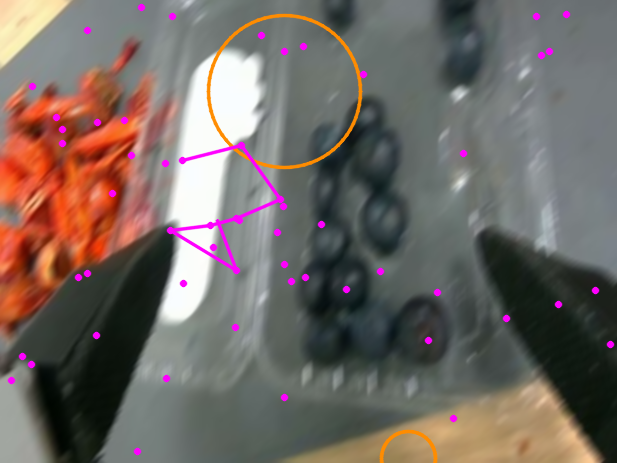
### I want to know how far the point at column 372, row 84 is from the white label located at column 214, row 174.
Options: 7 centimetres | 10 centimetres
10 centimetres

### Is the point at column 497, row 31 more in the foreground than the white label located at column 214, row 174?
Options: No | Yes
Yes

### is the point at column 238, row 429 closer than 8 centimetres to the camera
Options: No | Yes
No

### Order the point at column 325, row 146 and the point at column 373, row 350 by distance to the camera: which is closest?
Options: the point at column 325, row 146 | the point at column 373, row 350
the point at column 373, row 350

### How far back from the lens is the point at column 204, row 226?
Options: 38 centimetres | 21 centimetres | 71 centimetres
21 centimetres

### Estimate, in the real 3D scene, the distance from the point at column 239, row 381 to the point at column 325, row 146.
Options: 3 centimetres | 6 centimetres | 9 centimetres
9 centimetres

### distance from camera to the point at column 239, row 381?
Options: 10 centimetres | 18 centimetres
18 centimetres

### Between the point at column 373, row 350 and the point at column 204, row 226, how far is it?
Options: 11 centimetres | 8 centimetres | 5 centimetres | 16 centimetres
11 centimetres

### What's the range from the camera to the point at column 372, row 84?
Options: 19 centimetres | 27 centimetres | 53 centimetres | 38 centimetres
19 centimetres

